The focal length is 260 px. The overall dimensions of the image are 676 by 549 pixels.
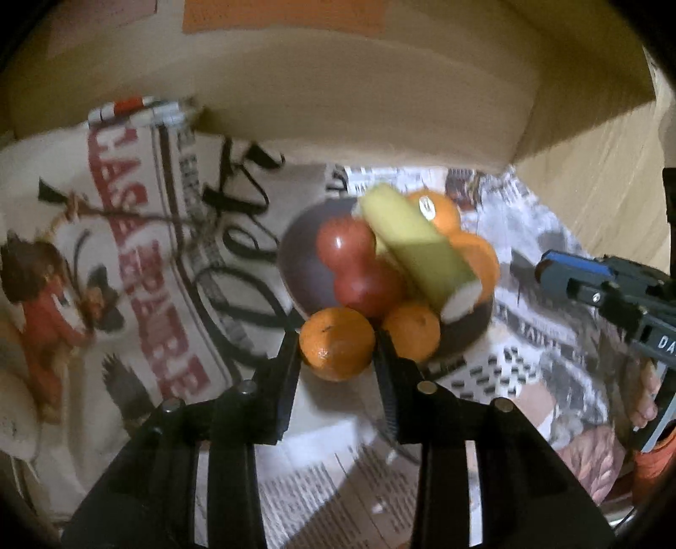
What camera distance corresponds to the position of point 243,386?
0.252 feet

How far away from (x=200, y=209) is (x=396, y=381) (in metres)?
0.174

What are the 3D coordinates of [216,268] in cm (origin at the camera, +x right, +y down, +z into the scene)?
(-10.3, -0.3, 20.5)

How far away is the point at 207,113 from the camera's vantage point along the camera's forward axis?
0.206 meters

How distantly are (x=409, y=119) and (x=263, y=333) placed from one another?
0.985 ft

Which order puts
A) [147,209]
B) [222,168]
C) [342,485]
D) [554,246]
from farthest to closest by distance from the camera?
[554,246], [222,168], [147,209], [342,485]

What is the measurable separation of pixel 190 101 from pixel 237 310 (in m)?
0.204

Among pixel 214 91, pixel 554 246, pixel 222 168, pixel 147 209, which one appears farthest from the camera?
pixel 554 246

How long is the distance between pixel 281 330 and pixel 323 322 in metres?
0.080

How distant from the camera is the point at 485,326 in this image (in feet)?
0.585

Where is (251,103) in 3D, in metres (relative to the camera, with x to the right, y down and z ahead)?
(-0.089, -0.175, 0.217)

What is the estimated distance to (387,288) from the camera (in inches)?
6.25

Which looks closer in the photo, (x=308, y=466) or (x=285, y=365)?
(x=285, y=365)

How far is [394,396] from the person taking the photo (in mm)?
75

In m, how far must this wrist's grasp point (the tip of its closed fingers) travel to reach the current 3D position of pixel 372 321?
0.038

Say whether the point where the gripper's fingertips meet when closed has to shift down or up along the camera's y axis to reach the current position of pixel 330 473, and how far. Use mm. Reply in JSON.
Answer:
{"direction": "down", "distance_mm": 81}

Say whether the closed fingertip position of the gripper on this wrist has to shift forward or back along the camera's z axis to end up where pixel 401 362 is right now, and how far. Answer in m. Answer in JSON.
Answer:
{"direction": "back", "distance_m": 0.040}

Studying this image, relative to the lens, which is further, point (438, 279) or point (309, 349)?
point (438, 279)

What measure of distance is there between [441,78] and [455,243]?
0.787 ft

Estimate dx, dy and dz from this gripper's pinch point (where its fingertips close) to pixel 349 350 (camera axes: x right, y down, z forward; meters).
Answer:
(0.005, -0.003, -0.028)

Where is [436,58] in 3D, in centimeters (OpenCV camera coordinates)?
(12.0, -26.1, 21.9)

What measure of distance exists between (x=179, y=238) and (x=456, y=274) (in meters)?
0.195

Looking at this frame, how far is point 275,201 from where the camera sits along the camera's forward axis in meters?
0.248

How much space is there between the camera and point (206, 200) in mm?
172

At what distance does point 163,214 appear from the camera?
0.504 ft

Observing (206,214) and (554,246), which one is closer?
(206,214)

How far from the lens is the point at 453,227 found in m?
0.214
